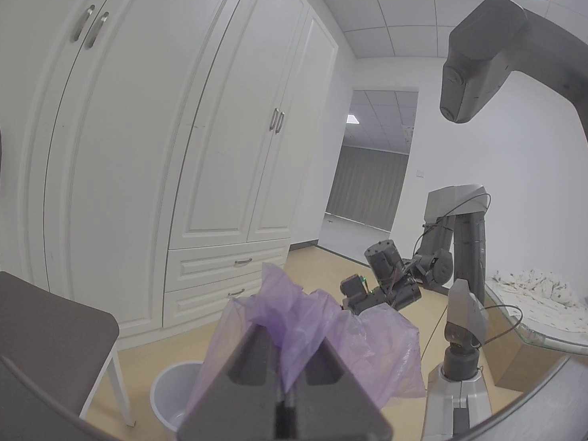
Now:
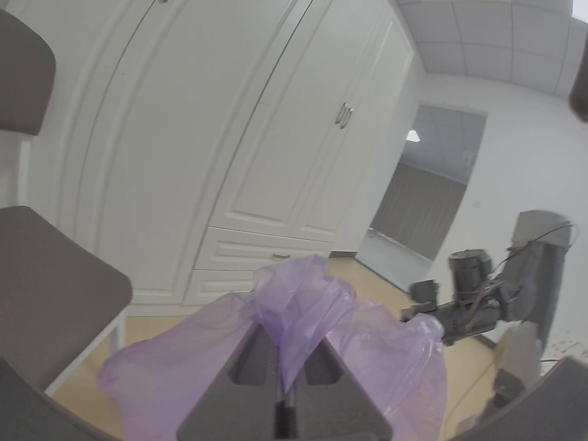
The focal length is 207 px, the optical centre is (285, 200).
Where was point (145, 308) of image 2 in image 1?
[131, 340]
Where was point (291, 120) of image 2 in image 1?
[226, 135]
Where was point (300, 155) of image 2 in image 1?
[242, 165]
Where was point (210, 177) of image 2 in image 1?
[161, 204]
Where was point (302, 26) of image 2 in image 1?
[224, 44]
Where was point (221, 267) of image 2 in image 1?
[190, 285]
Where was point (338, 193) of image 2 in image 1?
[284, 191]
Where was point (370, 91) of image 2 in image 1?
[299, 92]
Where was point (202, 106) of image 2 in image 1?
[140, 140]
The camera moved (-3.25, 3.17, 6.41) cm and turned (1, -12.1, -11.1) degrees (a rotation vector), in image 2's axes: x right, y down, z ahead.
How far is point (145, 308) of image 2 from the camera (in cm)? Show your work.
Match in image 1: (131, 340)
Lens distortion: too large to triangulate
Depth ~ 63.1 cm
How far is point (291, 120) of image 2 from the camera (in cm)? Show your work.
Match in image 1: (226, 135)
Lens distortion: small
Corrected for the turn = (226, 135) rotated by (-1, 12.1, 11.1) degrees = (284, 135)
Parallax in y = 135 - 120 = 15 px
Pixels from centre = 135 - 200 = -65 px
Depth = (focal length * move down - pixels from centre * move ahead) / parallax = (207 * 3.17 - (-65) * 6.41) / 15 = (656.19 - (-416.65)) / 15 = 1072.84 / 15 = 71.5 cm
